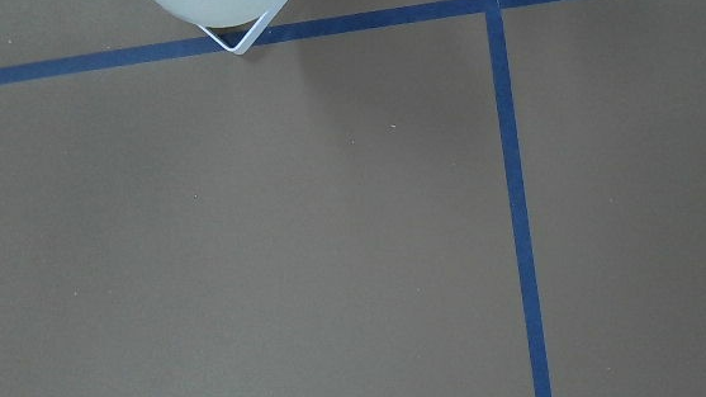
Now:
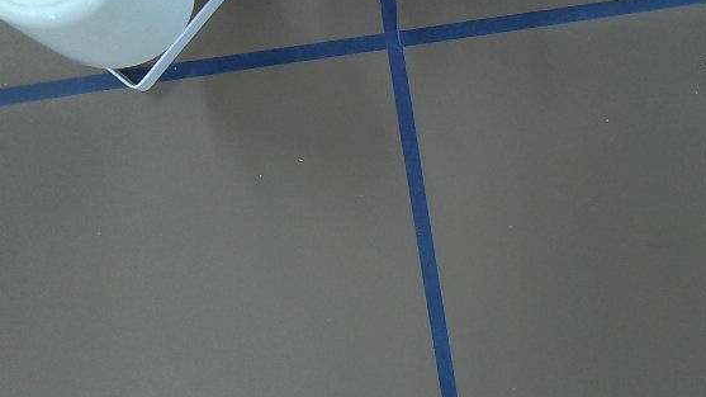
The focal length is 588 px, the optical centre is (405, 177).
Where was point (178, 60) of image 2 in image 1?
[273, 23]
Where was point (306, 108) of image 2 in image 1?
[399, 73]
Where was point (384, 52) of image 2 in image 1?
[481, 15]
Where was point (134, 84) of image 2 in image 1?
[231, 47]
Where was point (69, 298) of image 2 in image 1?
[166, 257]
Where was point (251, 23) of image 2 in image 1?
out of view
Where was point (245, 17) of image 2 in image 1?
out of view
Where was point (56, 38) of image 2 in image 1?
out of view
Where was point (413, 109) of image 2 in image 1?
[510, 75]
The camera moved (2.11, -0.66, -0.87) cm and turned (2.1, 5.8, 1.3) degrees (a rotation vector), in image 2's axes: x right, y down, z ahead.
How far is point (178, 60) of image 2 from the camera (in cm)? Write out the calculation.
Match in image 1: (273, 23)
Lens distortion: small
Without the rotation = (273, 23) rotated by (-2.1, -5.8, -1.3) degrees = (207, 46)
Shift in x = 207 - 178 = 29 px
Pixels from centre = 207 - 405 = -198 px
Depth = (focal length · move right - pixels from centre · move ahead) / shift = (588 · 2.11 - (-198) · (-0.87)) / 29 = (1240.68 - 172.26) / 29 = 1068.42 / 29 = 36.8 cm
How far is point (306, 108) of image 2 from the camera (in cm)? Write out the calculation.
Match in image 1: (399, 73)
Lens distortion: small
Without the rotation = (399, 73) rotated by (-2.1, -5.8, -1.3) degrees = (337, 95)
Shift in x = 337 - 306 = 31 px
Pixels from centre = 337 - 405 = -68 px
Depth = (focal length · move right - pixels from centre · move ahead) / shift = (588 · 2.11 - (-68) · (-0.87)) / 31 = (1240.68 - 59.16) / 31 = 1181.52 / 31 = 38.1 cm
